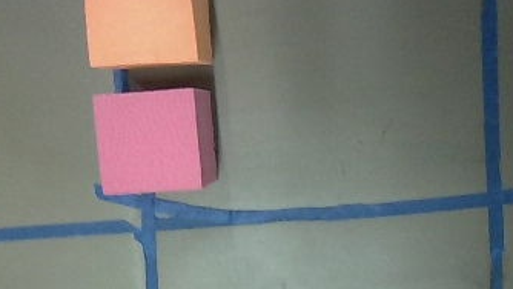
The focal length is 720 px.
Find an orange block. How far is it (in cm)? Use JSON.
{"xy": [145, 0], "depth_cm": 41.7}
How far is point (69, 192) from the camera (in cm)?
48.7
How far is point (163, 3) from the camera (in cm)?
41.8
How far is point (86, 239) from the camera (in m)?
0.494
